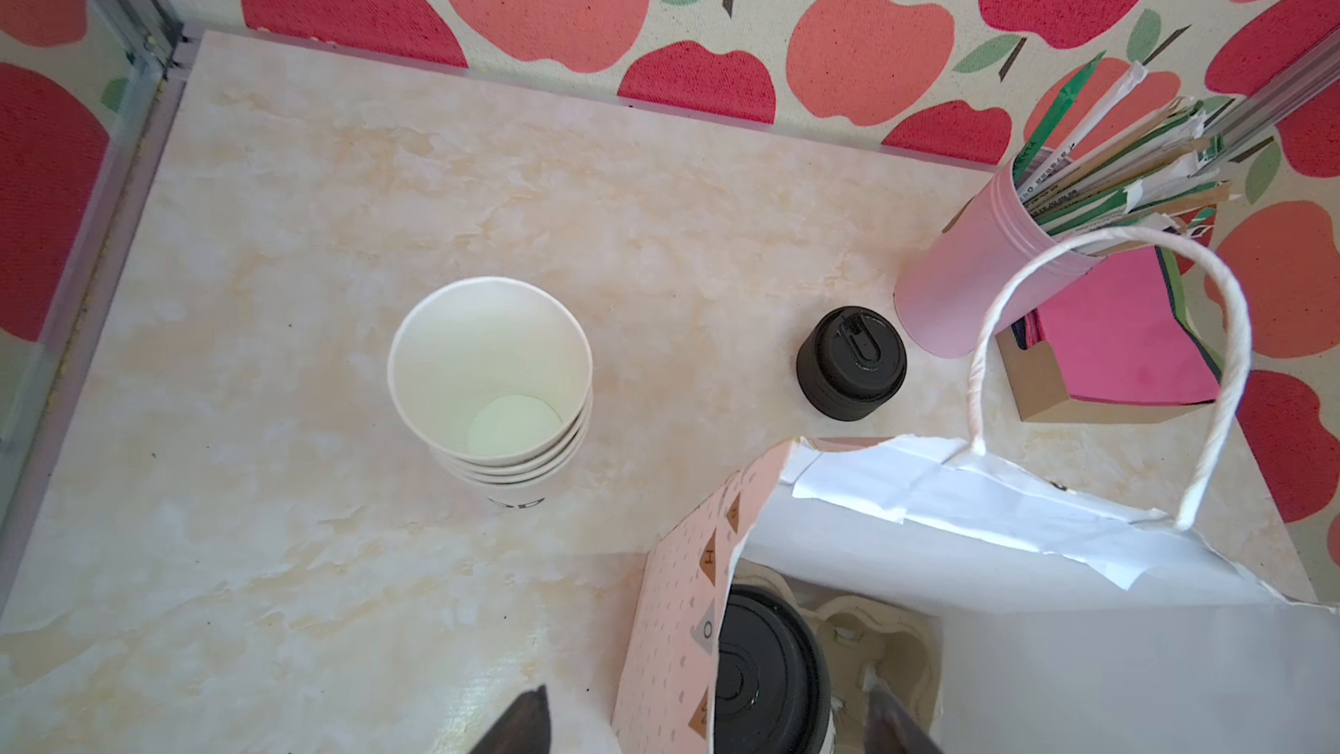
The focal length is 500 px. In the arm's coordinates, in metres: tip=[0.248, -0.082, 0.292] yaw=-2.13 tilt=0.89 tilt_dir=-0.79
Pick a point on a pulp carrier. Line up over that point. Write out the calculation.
Pulp carrier: at (877, 656)
Where the gripper would land: (597, 666)
Error right in the image: about 0.201 m
Error up in the image: about 0.004 m
Image right, in the arm's axes = (cos(yaw), sin(yaw)) = (cos(-2.13), sin(-2.13)) = (-0.531, -0.848)
Image up, in the arm's axes = (-sin(yaw), cos(yaw)) = (0.848, -0.531)
Move = error right * image right + error up * image up = 0.201 * (-0.531, -0.848) + 0.004 * (0.848, -0.531) = (-0.103, -0.173) m
New position = tip + move = (0.248, -0.082) + (-0.103, -0.173) = (0.145, -0.255) m
Distance to move = sqrt((-0.103)^2 + (-0.173)^2) = 0.201 m
Already lined up (within 0.02 m)? 0.201 >= 0.02, so no
